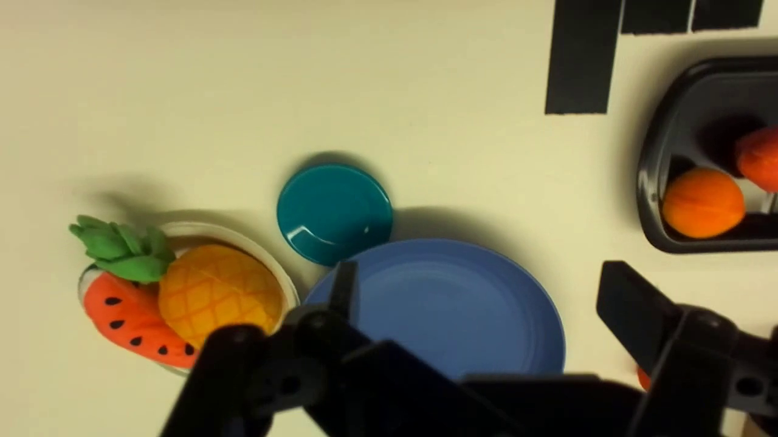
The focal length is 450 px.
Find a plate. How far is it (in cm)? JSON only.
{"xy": [333, 213], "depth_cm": 38.4}
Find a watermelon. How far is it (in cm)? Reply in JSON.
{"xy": [120, 302], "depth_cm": 36.3}
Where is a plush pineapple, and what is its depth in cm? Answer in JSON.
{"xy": [220, 289], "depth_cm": 34.0}
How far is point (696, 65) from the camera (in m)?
0.33
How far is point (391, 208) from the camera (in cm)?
38.0
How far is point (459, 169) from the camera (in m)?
0.38
